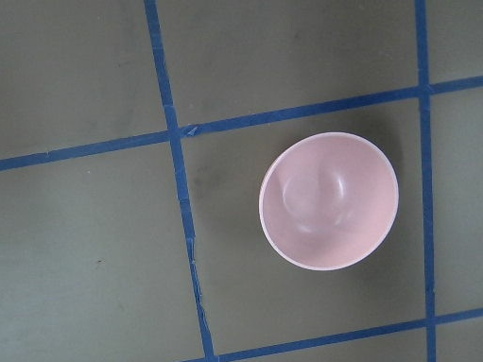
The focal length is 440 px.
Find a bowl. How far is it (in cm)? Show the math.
Location: (329, 201)
Endpoints: (328, 132), (328, 269)
Apparent size = 269 - 132 = 137 px
Real size ≈ 12.0 cm
Distance from the camera = focal length · real size / apparent size = 440 · 12.0 / 137 = 38.5 cm
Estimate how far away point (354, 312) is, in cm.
45.9
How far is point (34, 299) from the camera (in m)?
0.439
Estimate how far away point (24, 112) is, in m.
0.395
